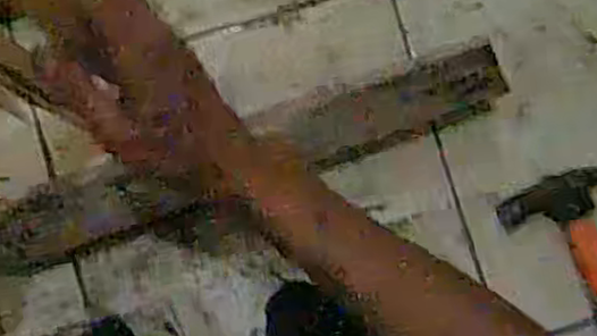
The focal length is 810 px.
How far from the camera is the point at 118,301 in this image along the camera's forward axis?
612 millimetres

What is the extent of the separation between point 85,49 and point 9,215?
13.8 centimetres

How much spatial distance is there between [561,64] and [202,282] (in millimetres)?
334

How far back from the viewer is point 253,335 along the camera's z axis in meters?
0.622

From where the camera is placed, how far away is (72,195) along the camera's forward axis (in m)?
0.607

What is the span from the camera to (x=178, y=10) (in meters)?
0.624

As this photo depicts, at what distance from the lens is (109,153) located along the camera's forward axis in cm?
61.5

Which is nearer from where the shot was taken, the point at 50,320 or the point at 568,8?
the point at 50,320

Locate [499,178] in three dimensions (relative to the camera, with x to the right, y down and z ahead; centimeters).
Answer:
(15.5, 0.8, 65.2)

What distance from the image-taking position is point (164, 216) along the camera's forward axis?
24.57 inches

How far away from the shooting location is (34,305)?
59.3 centimetres

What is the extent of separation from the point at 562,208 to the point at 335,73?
0.655 feet

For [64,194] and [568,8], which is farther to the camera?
[568,8]

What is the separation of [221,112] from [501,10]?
238mm

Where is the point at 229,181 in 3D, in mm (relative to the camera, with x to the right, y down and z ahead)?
(-54, 10, 629)

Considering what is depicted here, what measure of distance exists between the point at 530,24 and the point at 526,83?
4.9cm

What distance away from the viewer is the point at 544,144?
66.5 cm

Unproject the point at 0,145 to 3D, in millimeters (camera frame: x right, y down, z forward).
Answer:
(-223, -17, 591)

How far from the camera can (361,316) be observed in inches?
24.23

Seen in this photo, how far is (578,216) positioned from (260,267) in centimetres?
24.3

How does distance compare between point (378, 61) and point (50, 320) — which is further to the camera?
point (378, 61)
